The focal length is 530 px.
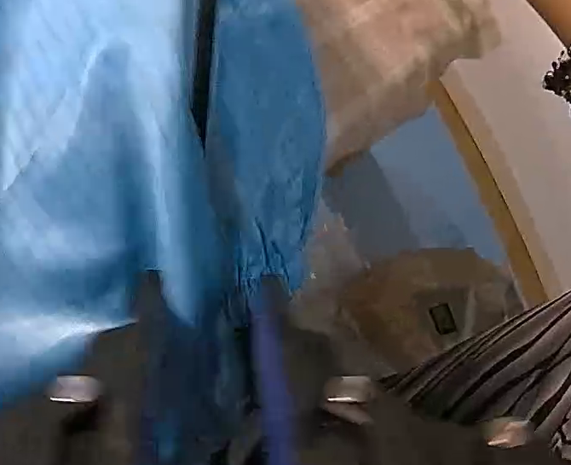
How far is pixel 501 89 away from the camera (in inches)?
42.11

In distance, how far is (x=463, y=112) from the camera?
114.3 centimetres

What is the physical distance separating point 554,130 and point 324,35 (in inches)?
38.78

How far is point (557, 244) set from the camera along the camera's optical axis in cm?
117.0

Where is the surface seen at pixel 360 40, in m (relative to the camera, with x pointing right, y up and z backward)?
(0.044, 0.107, -0.282)

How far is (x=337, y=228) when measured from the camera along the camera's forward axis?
2.409 feet

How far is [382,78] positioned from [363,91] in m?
0.021

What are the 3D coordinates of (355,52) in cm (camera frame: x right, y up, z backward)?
(4.0, 9.7, -27.6)

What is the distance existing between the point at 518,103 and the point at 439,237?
39.3cm

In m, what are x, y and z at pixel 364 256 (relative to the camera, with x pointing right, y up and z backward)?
(0.116, -0.036, -0.768)

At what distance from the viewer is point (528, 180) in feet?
3.734

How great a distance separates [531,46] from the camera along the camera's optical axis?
3.220ft

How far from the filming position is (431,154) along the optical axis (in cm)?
98.0

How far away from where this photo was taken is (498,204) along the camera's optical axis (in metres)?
1.142

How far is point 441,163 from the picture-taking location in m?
1.003
